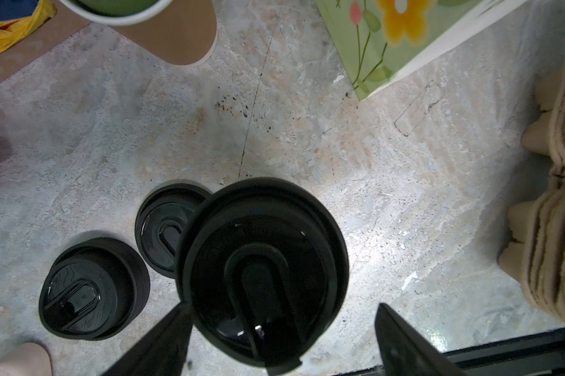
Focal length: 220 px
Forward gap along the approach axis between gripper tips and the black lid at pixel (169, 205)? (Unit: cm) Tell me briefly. 11 centimetres forward.
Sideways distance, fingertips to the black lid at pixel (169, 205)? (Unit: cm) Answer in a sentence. It comes to 10 centimetres left.
